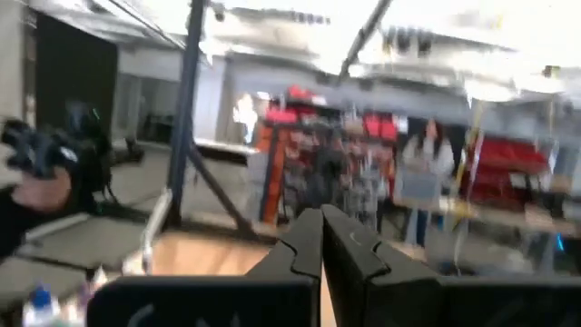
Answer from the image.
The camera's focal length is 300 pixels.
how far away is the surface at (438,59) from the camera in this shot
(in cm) It's about 308.9 centimetres away.
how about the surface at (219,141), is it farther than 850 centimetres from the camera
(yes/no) No.
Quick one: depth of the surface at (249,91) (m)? About 3.679 metres.
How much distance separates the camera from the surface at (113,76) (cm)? Maybe 227.8 centimetres.
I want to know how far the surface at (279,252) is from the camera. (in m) Close to 0.068 metres.
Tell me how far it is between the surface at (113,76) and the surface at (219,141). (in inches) I'd say 61.6 inches.
